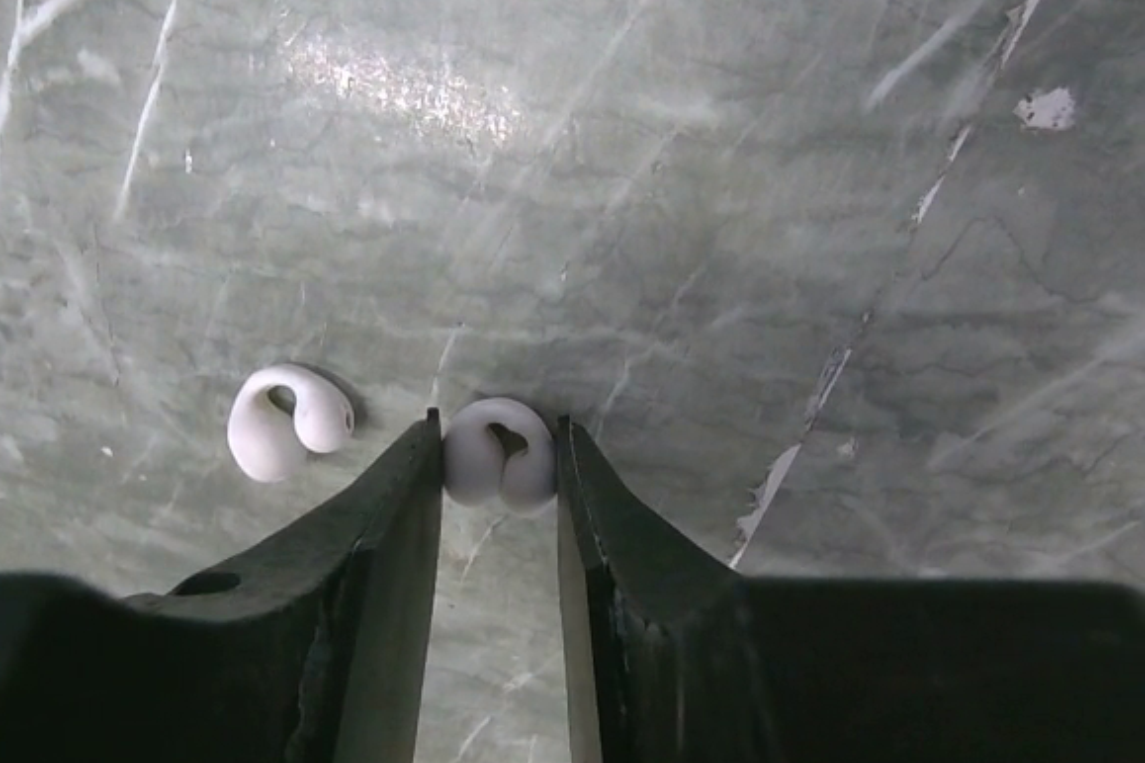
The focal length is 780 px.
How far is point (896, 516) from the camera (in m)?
0.140
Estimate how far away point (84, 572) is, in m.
0.228
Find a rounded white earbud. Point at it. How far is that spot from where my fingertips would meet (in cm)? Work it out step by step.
Where the fingertips would meet: pixel (498, 438), depth ≈ 14.9 cm
Rounded white earbud: pixel (267, 435), depth ≈ 16.3 cm
Forward = object depth - fingertip depth = 16.3 - 14.9 = 1.4 cm
Right of the fingertips ≈ -4.9 cm
Down from the fingertips ≈ 0.1 cm
Total distance = √(forward² + right² + down²) = √(1.4² + (-4.9)² + 0.1²) = 5.1 cm
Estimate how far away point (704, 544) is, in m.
0.155
